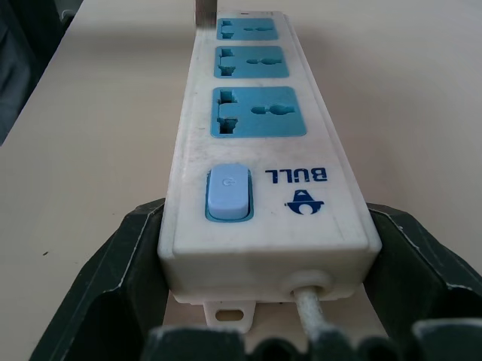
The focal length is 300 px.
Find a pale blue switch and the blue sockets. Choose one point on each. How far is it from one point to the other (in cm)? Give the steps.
Pale blue switch: at (227, 192), depth ≈ 7.5 cm
Blue sockets: at (260, 112), depth ≈ 10.9 cm
Gap across the image ≈ 3.0 cm
Depth gap = 10.9 - 7.5 = 3.4 cm
Distance = sqrt(gap across the image^2 + depth gap^2) = sqrt(3.0^2 + 3.4^2) = 4.5 cm
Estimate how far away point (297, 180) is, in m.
0.08
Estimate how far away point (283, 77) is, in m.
0.12
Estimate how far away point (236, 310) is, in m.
0.09
